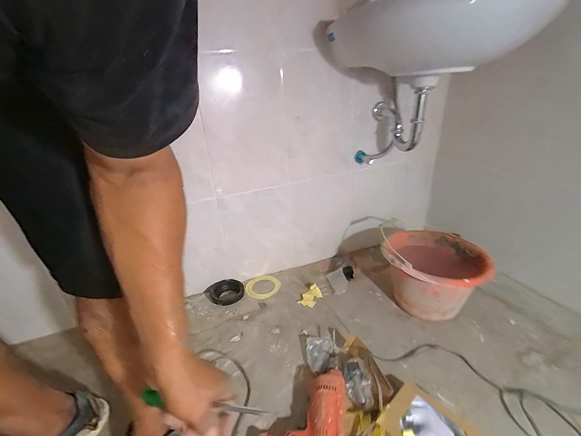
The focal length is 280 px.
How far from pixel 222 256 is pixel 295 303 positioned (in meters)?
0.313

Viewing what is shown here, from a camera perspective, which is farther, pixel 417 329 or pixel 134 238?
pixel 417 329

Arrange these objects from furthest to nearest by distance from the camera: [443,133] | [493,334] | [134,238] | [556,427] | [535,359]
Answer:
[443,133], [493,334], [535,359], [556,427], [134,238]

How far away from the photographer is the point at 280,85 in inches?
33.68

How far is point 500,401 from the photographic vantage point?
0.617m

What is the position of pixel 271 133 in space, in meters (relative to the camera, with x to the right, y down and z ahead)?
(-0.059, -0.261, 0.859)

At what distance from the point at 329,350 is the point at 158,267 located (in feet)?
1.847

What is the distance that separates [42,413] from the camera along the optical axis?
1.668ft

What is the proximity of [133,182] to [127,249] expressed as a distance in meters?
0.077

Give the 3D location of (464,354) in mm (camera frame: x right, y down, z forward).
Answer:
(451, 354, 723)

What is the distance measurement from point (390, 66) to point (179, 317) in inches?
35.00

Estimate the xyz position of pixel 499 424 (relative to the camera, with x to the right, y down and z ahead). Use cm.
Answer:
(43.3, 42.9, 57.6)

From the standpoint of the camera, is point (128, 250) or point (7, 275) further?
point (7, 275)

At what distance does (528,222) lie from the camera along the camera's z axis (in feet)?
3.278

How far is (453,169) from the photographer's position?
1.103m

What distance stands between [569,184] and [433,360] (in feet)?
2.119

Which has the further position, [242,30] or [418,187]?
[418,187]

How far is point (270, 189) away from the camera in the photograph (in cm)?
93.8

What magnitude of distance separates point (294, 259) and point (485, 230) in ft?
2.621

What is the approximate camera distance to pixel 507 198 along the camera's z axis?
1.004 m

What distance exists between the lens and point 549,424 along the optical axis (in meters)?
0.566

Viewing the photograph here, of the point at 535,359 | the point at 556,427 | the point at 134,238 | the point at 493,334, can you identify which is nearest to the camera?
the point at 134,238

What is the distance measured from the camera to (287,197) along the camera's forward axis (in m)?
0.972
